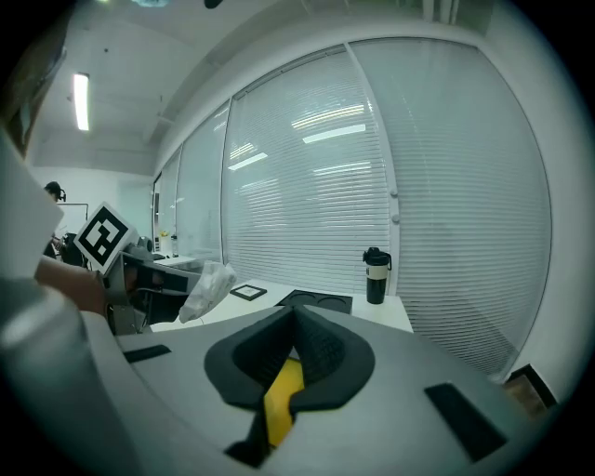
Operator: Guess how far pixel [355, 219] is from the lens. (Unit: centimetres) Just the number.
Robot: 57.0
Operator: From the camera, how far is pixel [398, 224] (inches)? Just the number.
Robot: 18.9
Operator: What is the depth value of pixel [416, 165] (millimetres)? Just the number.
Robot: 440
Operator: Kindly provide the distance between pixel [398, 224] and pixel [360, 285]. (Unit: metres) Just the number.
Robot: 0.303
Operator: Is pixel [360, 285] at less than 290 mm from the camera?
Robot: Nope
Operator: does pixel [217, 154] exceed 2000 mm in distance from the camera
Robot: Nope
